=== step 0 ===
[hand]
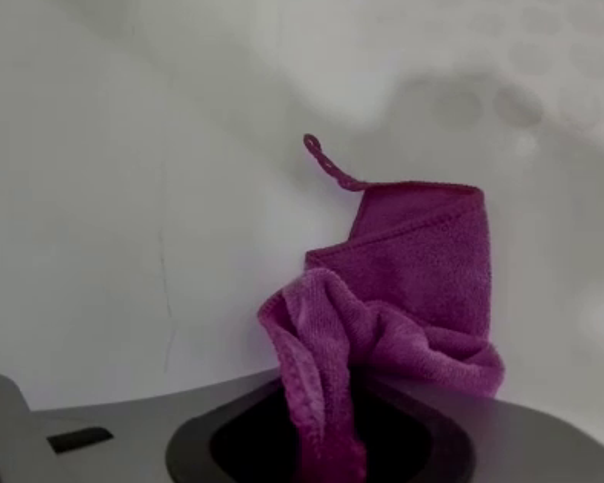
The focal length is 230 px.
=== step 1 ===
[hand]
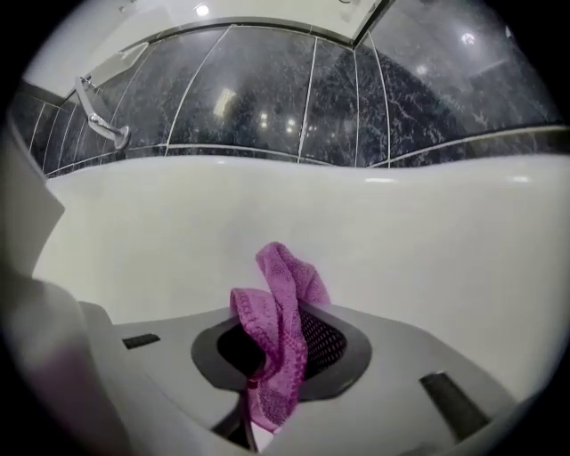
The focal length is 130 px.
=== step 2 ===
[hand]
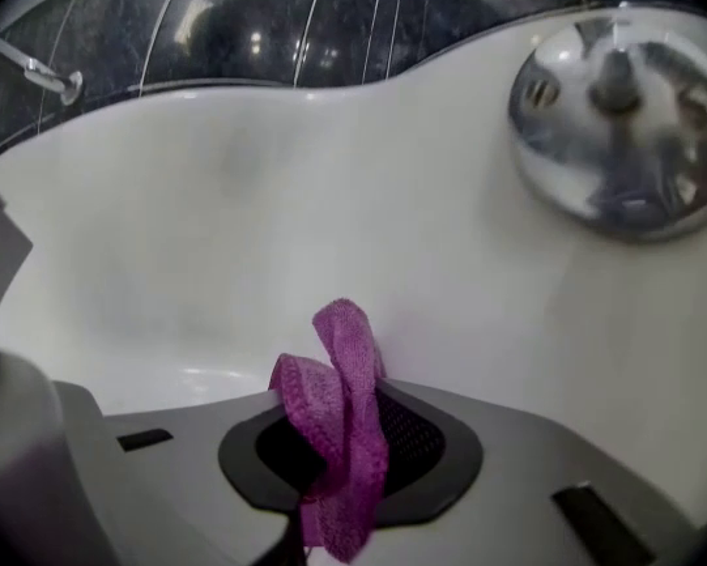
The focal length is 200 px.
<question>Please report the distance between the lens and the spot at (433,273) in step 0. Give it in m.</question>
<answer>0.10 m</answer>
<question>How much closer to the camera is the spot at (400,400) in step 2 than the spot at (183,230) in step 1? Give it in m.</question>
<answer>0.04 m</answer>
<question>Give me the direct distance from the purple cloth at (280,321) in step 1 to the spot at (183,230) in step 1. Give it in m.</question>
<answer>0.13 m</answer>
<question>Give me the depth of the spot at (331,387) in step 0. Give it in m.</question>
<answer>0.09 m</answer>
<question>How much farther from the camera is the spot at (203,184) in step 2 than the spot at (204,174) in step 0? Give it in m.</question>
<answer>0.03 m</answer>
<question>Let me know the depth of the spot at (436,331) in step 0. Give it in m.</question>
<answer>0.09 m</answer>
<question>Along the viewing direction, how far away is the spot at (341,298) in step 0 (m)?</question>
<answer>0.10 m</answer>
